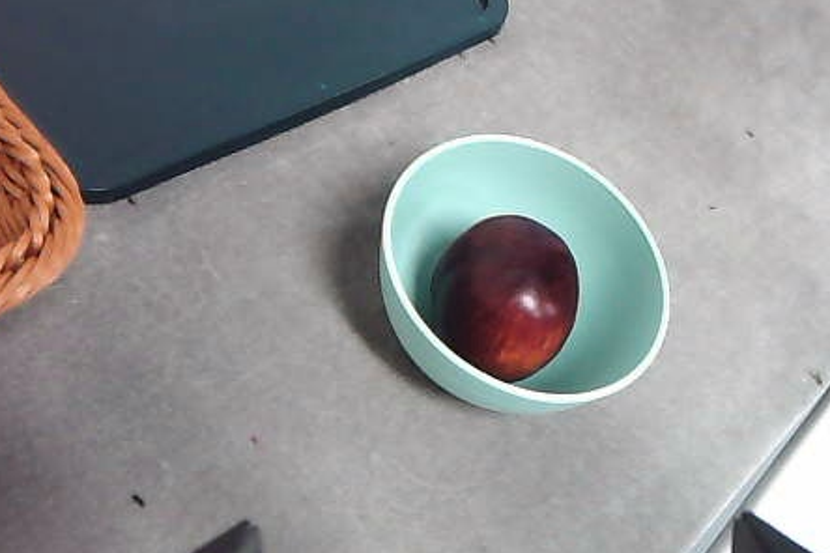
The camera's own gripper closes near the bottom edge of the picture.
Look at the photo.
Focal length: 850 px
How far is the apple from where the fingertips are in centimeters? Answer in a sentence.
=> The apple is located 20.4 cm from the end effector's fingertips.
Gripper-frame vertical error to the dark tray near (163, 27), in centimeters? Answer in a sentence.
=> For the arm to point straight at the dark tray near (163, 27), its up/down shift in the gripper's own frame is 6.8 cm up.
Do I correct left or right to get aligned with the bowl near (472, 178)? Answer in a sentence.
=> To grasp the bowl, the jaws have to slide left.
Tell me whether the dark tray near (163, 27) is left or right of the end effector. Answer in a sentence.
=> The dark tray lies to the gripper's left.
